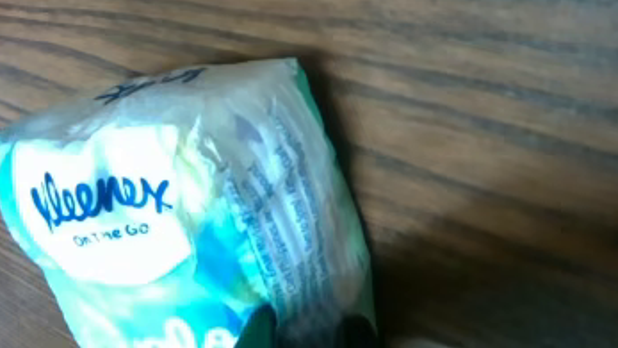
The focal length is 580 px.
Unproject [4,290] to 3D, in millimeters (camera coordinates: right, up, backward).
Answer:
(-105, -40, -206)

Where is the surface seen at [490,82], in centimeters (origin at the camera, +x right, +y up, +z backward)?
(2.3, 1.2, -7.3)

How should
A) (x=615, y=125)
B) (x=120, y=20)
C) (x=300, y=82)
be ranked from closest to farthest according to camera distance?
(x=615, y=125) < (x=300, y=82) < (x=120, y=20)

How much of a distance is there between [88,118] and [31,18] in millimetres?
53

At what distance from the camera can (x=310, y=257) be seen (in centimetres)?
8.6

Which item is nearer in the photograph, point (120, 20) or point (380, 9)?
point (380, 9)

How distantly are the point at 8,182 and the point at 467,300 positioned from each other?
3.02 inches

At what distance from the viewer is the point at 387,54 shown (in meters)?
0.08

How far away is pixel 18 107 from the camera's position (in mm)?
147

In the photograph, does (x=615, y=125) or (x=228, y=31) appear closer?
(x=615, y=125)

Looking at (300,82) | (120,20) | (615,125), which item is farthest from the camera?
(120,20)

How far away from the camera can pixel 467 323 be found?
0.09 metres

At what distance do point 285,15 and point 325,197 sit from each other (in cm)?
2.8

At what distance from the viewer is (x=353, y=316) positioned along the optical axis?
9.1cm

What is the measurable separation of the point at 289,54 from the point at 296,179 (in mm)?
20

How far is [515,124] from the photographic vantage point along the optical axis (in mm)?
73

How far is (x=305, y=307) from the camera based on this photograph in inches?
3.38

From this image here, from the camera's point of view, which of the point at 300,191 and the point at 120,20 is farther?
the point at 120,20

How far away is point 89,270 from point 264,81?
0.137 feet

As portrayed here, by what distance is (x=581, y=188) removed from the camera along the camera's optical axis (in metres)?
0.07

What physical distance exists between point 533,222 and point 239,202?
4.0 centimetres

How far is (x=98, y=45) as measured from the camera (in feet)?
0.38

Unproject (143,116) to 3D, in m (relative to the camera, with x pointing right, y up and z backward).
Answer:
(-0.023, 0.008, -0.082)
